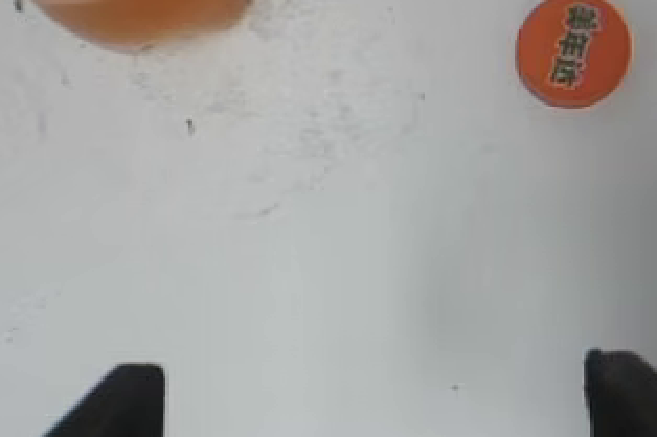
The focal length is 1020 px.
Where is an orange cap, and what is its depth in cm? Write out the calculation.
Position in the image: (574, 44)
Edge pixels: (517, 50), (630, 50)
Apparent size = 630 - 517 = 113 px
Real size ≈ 2.9 cm
Distance from the camera = focal length * real size / apparent size = 1020 * 2.9 / 113 = 26.2 cm
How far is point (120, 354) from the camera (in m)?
0.288
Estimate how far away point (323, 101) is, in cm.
28.1
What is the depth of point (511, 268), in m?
0.271
